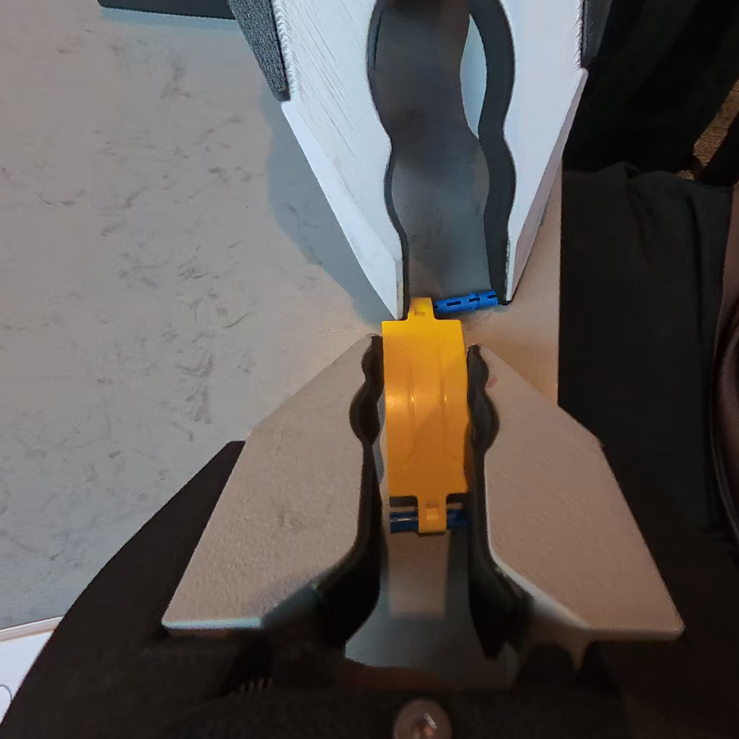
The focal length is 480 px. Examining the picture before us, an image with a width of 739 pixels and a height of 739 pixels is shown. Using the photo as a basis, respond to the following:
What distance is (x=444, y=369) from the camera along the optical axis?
0.455 ft

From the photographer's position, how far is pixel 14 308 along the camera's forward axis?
0.165 meters

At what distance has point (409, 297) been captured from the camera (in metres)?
0.152

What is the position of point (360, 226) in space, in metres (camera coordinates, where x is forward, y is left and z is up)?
(0.135, 0.001, 0.038)

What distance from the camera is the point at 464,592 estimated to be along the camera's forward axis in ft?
0.434

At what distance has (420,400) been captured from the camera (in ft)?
0.445

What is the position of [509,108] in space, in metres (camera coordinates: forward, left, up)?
(0.119, -0.036, 0.064)

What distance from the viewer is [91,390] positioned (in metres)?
0.156

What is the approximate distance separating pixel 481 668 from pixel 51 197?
0.199m

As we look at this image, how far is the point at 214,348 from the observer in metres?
0.158

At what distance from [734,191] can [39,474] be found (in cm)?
36.1

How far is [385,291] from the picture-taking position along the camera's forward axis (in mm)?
147

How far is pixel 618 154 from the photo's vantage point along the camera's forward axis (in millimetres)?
742

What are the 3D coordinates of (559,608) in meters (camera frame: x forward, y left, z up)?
(0.061, -0.026, -0.032)
